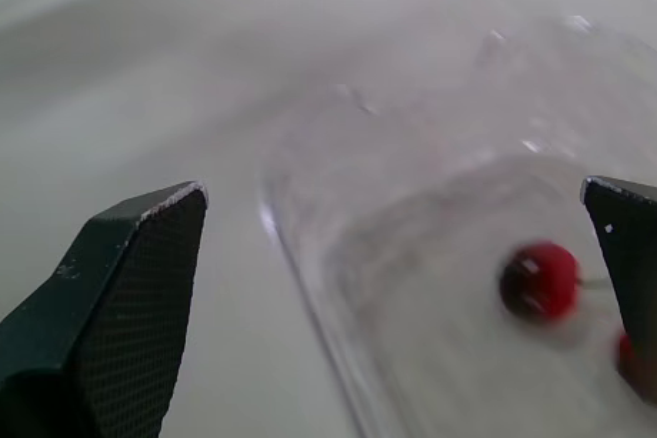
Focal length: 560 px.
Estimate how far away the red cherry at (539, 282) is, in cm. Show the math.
Actual size ≈ 3.1 cm
Edges: (539, 243), (539, 321)
Size in pixels = 321 - 243 = 78 px
Depth = focal length · actual size / size in pixels = 560 · 3.1 / 78 = 22.3 cm
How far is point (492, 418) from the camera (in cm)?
20.4
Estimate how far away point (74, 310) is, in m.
0.06
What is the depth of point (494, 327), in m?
0.22
